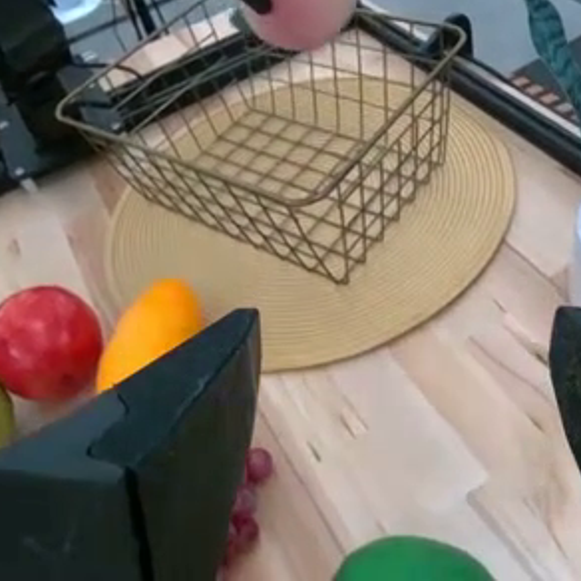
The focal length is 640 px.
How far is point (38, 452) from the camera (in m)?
0.060
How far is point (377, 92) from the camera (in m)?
0.692
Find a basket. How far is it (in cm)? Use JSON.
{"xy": [275, 142], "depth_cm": 66.4}
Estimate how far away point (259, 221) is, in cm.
54.8
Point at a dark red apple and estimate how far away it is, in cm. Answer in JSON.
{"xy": [42, 331], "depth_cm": 44.8}
